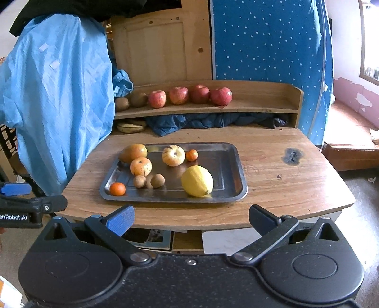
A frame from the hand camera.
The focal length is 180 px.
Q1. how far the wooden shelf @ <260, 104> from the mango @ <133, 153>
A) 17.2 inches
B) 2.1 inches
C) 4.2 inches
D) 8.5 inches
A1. A) 17.2 inches

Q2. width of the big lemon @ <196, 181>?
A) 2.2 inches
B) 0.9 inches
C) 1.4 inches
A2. A) 2.2 inches

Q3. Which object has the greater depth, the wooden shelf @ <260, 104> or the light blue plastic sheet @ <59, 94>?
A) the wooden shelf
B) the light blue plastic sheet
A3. A) the wooden shelf

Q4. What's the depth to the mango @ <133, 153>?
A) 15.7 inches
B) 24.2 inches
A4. A) 15.7 inches

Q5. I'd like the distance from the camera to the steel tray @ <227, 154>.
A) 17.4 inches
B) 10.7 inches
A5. A) 17.4 inches

